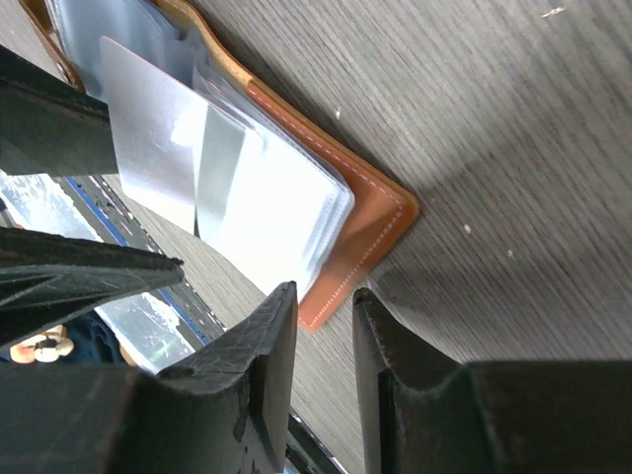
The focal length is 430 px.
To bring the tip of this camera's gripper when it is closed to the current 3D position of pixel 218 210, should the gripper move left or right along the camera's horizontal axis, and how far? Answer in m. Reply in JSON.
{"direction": "left", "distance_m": 0.039}

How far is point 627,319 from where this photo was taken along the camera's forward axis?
8.9 cm

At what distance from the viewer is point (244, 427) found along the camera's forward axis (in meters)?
0.06

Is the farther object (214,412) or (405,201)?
(405,201)

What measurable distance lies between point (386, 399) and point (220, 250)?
13.2cm

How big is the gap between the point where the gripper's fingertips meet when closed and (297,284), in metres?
0.01

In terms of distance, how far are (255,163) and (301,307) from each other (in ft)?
0.22

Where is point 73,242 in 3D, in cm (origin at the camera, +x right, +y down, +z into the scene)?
(-7.3, 0.2, 13.0)

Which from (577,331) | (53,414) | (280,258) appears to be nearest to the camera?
(53,414)

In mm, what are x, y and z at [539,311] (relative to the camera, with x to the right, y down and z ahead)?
(56, 19, 104)

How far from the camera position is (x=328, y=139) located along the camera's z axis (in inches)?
4.44

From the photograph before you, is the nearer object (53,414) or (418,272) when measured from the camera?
(53,414)

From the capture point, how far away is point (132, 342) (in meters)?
0.64

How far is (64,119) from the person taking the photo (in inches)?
5.86

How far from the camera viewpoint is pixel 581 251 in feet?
0.29

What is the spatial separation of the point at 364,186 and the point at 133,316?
1.519 feet

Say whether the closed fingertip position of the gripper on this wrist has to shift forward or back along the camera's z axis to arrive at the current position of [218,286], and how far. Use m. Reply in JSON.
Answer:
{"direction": "forward", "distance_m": 0.108}

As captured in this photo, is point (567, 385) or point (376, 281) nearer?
point (567, 385)

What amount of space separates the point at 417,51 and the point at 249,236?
92mm

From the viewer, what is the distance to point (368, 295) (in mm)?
130

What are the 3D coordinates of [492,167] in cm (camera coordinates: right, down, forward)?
(3.8, -1.5, 9.1)

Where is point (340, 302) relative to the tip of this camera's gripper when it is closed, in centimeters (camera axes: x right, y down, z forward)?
(0.7, 0.5, 1.0)

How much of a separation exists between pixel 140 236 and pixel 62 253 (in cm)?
18.6

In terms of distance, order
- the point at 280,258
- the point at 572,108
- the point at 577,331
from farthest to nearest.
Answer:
the point at 280,258 → the point at 577,331 → the point at 572,108

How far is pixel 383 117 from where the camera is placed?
0.10 metres

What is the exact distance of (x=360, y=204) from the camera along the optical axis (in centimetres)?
11.7

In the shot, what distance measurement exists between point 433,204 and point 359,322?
3.6 cm
